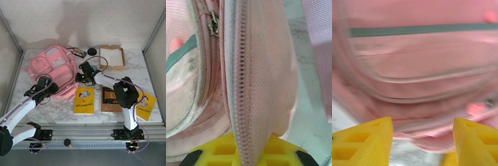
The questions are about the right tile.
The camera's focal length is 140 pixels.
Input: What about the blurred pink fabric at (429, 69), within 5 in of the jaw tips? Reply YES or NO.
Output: YES
